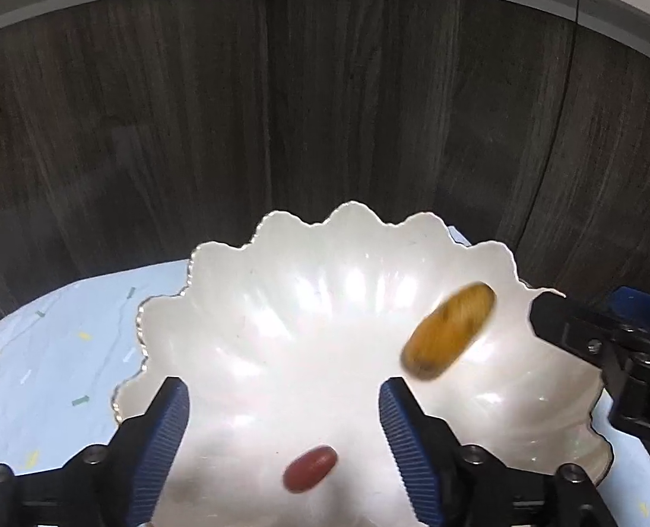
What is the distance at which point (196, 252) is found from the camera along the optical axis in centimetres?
23.2

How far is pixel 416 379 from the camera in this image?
0.240 m

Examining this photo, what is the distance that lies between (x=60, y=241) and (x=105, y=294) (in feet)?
0.372

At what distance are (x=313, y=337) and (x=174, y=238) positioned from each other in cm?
29.9

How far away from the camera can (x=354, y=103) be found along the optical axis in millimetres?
423

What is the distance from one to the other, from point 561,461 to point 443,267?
0.171m

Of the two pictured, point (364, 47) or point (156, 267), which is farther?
point (364, 47)

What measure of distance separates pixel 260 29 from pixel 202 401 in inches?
18.38

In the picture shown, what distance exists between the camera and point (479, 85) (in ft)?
1.050

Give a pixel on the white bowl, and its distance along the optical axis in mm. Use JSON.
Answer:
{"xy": [229, 314], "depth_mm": 244}

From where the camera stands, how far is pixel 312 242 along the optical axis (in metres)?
0.282

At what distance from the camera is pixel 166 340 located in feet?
0.641

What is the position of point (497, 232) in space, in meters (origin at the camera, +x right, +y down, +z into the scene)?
(0.202, -0.039, 0.392)

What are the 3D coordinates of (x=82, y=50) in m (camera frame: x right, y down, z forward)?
(-0.229, -0.219, 0.254)

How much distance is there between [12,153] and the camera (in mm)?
240

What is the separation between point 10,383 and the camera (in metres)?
0.198

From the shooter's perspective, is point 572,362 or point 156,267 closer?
point 572,362
